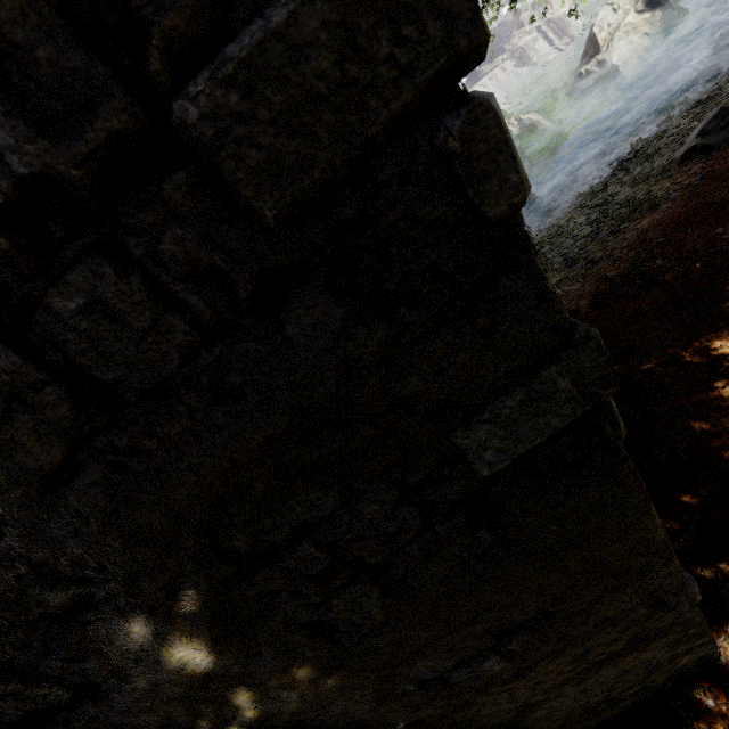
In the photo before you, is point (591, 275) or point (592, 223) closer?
point (591, 275)

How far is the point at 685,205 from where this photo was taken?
7.21 metres

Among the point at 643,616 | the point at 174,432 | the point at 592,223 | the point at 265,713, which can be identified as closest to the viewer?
the point at 174,432

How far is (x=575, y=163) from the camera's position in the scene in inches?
604

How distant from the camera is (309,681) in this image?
78.3 inches

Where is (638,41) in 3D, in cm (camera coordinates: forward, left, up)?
(1825, -1372, 1617)

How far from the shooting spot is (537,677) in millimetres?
2580

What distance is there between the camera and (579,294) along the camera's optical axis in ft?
25.7

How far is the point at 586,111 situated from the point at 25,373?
26.4 metres

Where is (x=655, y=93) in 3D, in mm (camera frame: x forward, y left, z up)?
(15195, -12133, 11278)

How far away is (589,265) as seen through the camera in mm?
8312

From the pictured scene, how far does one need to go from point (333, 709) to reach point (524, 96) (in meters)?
39.6

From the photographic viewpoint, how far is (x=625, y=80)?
1891 cm

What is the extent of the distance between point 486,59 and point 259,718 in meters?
48.7

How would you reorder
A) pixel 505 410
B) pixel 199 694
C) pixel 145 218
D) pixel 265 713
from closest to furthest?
1. pixel 145 218
2. pixel 505 410
3. pixel 199 694
4. pixel 265 713

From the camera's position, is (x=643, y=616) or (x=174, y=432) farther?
(x=643, y=616)

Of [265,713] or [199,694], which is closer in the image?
[199,694]

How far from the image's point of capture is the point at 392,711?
2.34m

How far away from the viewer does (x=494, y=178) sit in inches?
40.3

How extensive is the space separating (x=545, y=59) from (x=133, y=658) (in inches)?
1663

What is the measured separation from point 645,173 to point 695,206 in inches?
151

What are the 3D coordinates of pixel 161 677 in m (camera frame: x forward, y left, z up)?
(1.71, 0.95, -1.46)

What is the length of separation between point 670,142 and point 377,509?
14.0 meters
